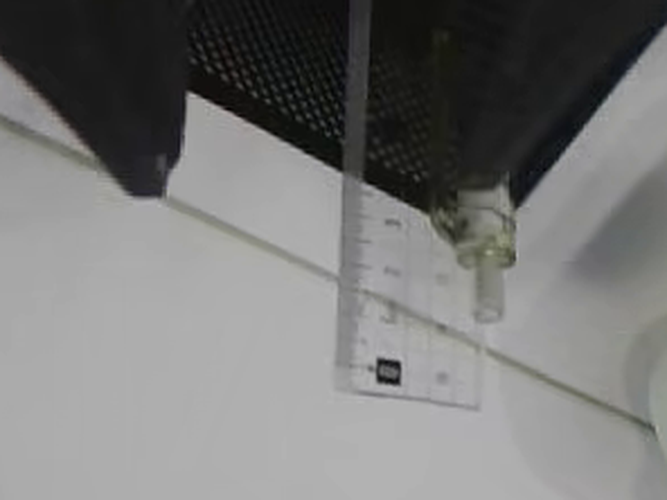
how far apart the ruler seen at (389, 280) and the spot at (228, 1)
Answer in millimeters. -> Roughly 57 millimeters
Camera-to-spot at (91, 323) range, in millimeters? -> Roughly 386 millimeters
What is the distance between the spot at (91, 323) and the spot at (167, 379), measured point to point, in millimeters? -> Roughly 35 millimeters
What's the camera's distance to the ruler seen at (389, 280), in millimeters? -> Roughly 203 millimeters
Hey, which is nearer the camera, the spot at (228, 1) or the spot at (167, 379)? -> The spot at (228, 1)
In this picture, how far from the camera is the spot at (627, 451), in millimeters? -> Roughly 393 millimeters
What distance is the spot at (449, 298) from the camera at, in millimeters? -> Roughly 206 millimeters
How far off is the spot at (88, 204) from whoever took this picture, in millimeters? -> Roughly 358 millimeters
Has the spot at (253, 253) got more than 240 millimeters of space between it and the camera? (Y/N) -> Y
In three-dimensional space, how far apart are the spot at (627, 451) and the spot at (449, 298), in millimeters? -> Roughly 214 millimeters
